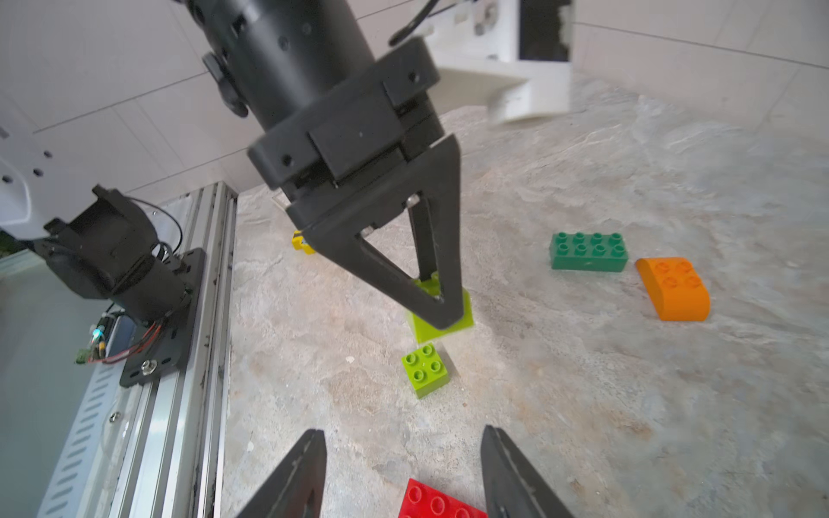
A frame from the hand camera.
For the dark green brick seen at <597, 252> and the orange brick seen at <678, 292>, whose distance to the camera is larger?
dark green brick

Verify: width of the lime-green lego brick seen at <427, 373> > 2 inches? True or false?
False.

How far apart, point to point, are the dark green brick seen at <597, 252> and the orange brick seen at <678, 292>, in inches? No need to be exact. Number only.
3

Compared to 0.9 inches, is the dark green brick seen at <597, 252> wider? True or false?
True.

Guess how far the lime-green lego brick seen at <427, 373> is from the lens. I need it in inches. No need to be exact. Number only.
10

